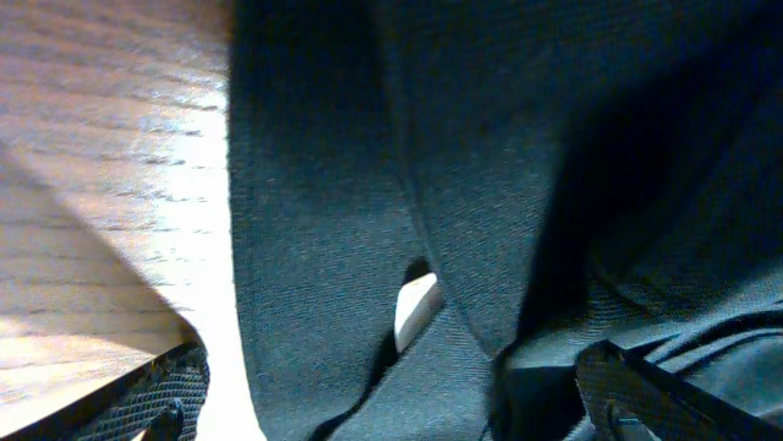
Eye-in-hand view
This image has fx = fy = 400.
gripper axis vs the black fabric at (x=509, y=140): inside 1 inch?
no
